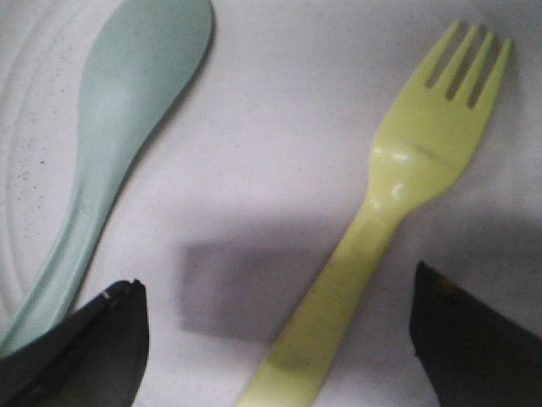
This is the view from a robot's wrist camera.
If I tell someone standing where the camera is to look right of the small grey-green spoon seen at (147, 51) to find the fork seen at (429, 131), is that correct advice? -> yes
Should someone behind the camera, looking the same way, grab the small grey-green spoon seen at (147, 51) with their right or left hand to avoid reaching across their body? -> left
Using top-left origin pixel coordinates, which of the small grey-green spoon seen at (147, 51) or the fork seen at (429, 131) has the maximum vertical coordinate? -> the fork
